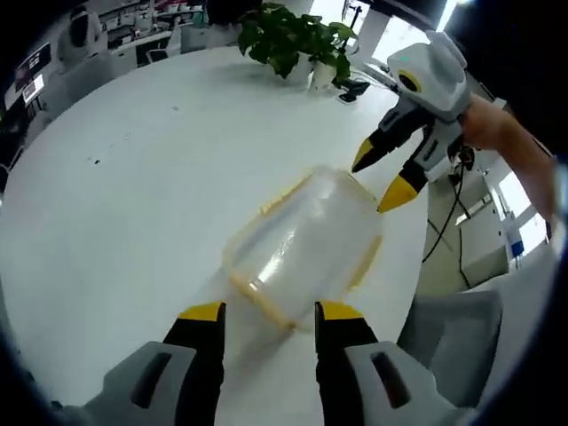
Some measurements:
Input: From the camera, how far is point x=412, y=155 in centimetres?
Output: 15 centimeters
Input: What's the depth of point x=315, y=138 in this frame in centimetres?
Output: 36 centimeters
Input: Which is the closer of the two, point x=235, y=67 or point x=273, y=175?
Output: point x=273, y=175
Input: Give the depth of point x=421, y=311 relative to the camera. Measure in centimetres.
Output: 22 centimeters
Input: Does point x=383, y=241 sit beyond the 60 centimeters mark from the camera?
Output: nope
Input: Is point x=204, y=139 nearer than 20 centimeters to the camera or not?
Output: nope
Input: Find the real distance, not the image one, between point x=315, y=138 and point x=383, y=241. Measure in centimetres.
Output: 24 centimeters
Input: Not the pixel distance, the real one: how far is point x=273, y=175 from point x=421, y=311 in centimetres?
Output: 34 centimeters
